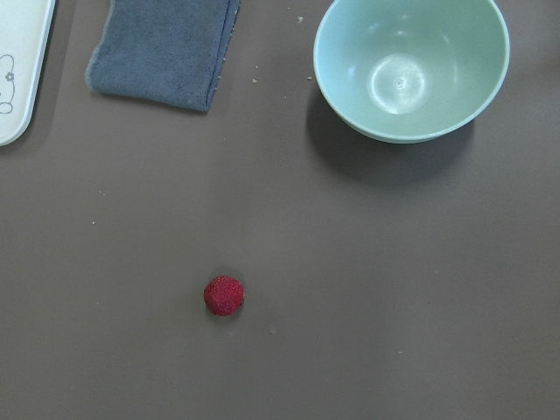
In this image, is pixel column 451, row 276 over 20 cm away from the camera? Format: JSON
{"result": true}

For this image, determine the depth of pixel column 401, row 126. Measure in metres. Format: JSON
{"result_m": 0.317}

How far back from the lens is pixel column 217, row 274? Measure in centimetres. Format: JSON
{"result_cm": 34.5}

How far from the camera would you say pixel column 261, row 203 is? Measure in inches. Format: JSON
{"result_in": 13.7}

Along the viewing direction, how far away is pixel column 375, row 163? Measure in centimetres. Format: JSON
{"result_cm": 33.5}

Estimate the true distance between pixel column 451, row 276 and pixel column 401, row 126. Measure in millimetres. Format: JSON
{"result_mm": 122}

